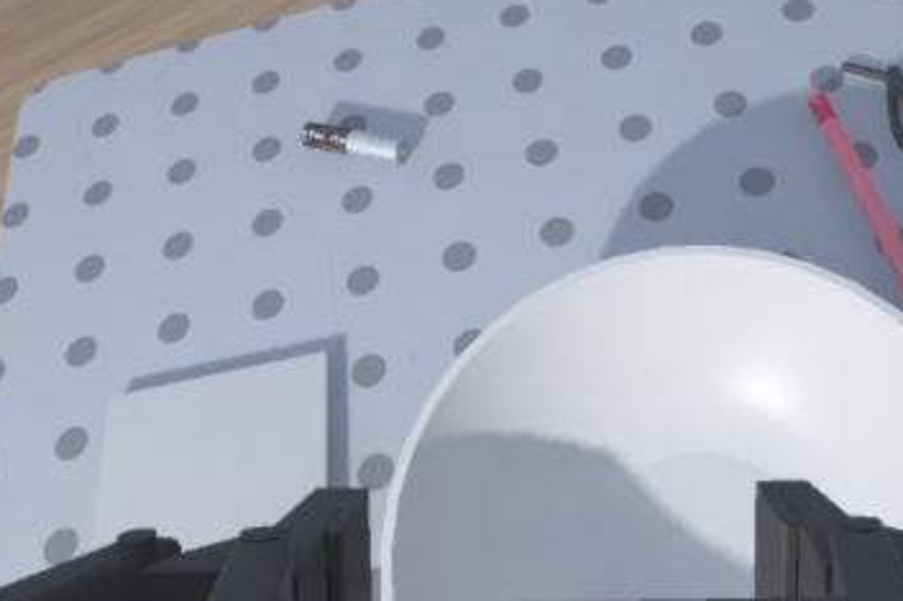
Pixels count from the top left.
Q1. I'm aiming for the tile at pixel (216,451): left or right from here?
A1. My answer: left.

Q2. Calculate the tool-frame translation, excluding approach, that aligns the gripper with the pen at pixel (886,231). (in inches)
A2. Needs 4.3 in to the right and 1.5 in up to point at the pen at pixel (886,231).

Q3. In this wrist-cam shot, should you move up or down to point straight at the battery at pixel (356,141)?
A3. Up, in its own frame.

Q4. Is the robot's tool lined up with the bowl at pixel (676,430), allowing 1.3 in of error? Write 1 for yes and 0 for no.
A4. 0

Q5. From the tips of the fingers, how far is it to the spot at (786,78)? (in inches)
A5. About 10.2 in straight-line.

Q6. In which lateral direction, left or right, does the battery at pixel (356,141) sit relative to the gripper?
A6. My answer: left.

